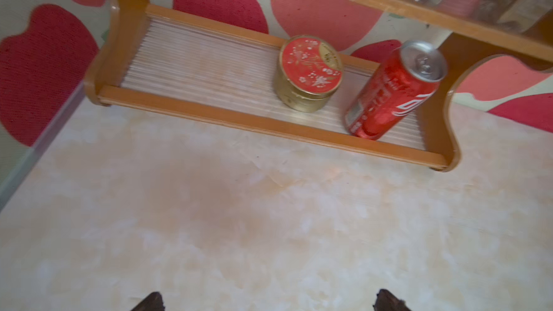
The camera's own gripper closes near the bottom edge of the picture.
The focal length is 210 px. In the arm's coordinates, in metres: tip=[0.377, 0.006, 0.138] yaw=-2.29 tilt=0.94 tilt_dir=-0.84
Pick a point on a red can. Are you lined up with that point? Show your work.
Red can: pixel (391, 93)
Where the gripper would land, going straight down: (245, 296)
Gap right in the picture ≈ 0.150 m
Gap up in the picture ≈ 0.191 m
Picture right, in the arm's axes = (cos(yaw), sin(yaw)) = (cos(-2.29), sin(-2.29)) = (-0.659, -0.752)
Picture up, in the arm's axes = (-sin(yaw), cos(yaw)) = (0.752, -0.659)
Move = gap right × picture right + gap up × picture up = 0.150 × (-0.659, -0.752) + 0.191 × (0.752, -0.659) = (0.045, -0.239) m
Goal = tip + move = (0.377, 0.006) + (0.045, -0.239) = (0.422, -0.233) m
Length of the move = √(0.045² + (-0.239)²) = 0.243 m
Lined up (within 0.02 m)? 0.243 ≥ 0.02, so no
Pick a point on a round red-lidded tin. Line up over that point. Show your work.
Round red-lidded tin: pixel (309, 73)
Where the gripper would land, going straight down: (245, 296)
Gap right in the picture ≈ 0.074 m
Gap up in the picture ≈ 0.262 m
Picture right, in the arm's axes = (cos(yaw), sin(yaw)) = (cos(-2.29), sin(-2.29)) = (-0.659, -0.752)
Picture up, in the arm's axes = (-sin(yaw), cos(yaw)) = (0.752, -0.659)
Move = gap right × picture right + gap up × picture up = 0.074 × (-0.659, -0.752) + 0.262 × (0.752, -0.659) = (0.148, -0.228) m
Goal = tip + move = (0.377, 0.006) + (0.148, -0.228) = (0.525, -0.222) m
Length of the move = √(0.148² + (-0.228)²) = 0.272 m
Lined up already (within 0.02 m)? 0.272 ≥ 0.02, so no
